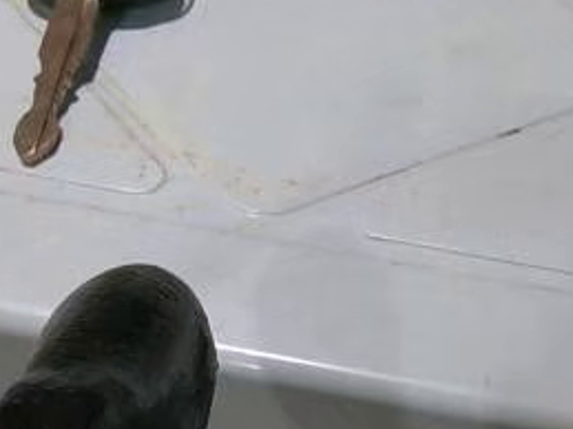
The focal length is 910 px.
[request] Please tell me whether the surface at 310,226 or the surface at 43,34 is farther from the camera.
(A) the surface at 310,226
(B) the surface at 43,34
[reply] B
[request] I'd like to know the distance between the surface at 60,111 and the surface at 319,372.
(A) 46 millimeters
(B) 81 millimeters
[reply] B
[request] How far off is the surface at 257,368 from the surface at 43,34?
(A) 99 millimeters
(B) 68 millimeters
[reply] A
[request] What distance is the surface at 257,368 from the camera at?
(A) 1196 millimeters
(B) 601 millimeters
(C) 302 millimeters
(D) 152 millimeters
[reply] D
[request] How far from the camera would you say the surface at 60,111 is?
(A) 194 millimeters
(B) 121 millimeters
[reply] A
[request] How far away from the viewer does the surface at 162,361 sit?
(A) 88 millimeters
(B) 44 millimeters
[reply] A
